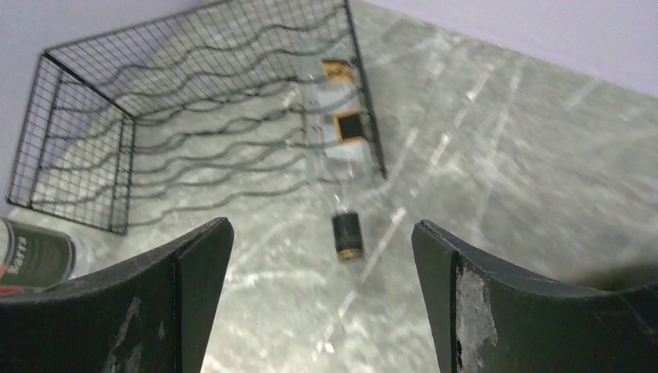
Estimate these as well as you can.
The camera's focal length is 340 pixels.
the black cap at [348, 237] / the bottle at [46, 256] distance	352 millimetres
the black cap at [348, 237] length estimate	45 millimetres
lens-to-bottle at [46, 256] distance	385 millimetres
